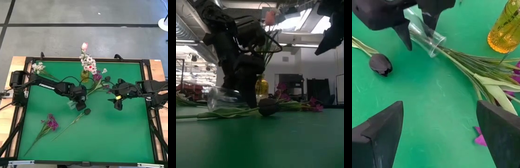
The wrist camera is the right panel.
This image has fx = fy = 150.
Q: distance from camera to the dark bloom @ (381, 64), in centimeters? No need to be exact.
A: About 27 centimeters.
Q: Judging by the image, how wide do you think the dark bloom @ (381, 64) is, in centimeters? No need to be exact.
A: Close to 4 centimeters.
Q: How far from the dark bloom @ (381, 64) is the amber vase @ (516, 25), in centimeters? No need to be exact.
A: Roughly 24 centimeters in a straight line.
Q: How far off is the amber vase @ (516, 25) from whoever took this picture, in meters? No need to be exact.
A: Maybe 0.25 meters.
